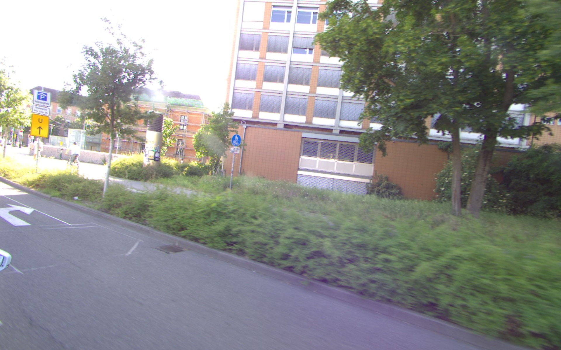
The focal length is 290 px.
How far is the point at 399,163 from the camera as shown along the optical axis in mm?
21584

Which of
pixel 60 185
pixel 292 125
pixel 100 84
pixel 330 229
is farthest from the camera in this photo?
pixel 292 125

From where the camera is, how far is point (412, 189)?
2139cm

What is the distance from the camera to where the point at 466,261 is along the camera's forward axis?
3.92 metres

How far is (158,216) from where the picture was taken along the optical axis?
7288 mm

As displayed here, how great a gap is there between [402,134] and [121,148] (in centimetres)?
5167

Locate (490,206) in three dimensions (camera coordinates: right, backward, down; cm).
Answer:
(1257, -1740, 137)

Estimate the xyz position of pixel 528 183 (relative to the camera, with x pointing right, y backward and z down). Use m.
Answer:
(15.76, -18.44, 0.01)

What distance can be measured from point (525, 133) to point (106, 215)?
12446 mm

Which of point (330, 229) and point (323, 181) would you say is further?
point (323, 181)

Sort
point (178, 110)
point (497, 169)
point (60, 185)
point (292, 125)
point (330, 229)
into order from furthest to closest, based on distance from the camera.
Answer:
1. point (178, 110)
2. point (292, 125)
3. point (497, 169)
4. point (60, 185)
5. point (330, 229)

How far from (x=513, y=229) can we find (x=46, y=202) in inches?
593

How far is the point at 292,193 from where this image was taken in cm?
1427

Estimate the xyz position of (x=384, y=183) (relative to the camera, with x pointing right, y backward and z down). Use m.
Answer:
(7.42, -20.89, 0.00)

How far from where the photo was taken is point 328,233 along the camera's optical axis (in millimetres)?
4633

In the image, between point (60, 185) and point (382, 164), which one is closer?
point (60, 185)

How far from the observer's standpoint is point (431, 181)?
2114 cm

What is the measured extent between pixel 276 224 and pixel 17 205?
7.20m

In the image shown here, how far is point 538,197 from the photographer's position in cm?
1784

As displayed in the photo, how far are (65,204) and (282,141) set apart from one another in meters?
16.8

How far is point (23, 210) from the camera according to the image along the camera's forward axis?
7.01 metres

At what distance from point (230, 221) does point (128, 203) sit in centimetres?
352

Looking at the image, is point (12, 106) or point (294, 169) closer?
point (12, 106)
